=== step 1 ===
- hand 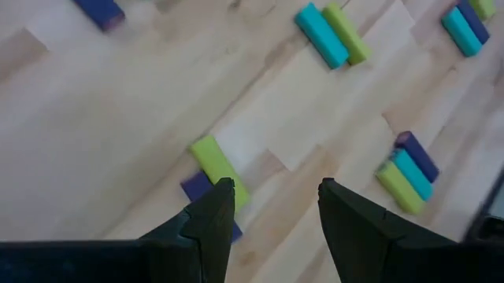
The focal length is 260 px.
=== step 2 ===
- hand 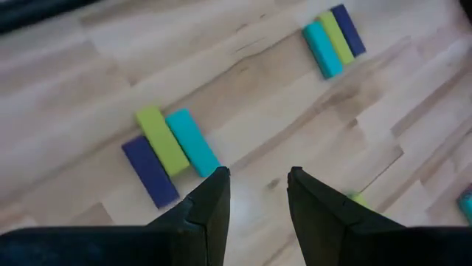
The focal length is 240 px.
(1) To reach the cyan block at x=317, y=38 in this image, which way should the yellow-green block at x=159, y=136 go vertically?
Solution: up
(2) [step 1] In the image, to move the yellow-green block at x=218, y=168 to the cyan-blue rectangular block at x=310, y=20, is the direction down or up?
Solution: up
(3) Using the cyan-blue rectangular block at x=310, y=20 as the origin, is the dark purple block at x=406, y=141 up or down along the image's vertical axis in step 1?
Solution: down
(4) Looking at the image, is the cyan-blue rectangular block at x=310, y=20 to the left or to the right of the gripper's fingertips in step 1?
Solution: right
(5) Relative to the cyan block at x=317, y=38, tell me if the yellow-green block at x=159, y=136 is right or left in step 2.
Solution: left
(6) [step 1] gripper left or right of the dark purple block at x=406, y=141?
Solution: left
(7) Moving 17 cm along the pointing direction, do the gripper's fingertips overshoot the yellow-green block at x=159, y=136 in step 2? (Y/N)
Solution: Y
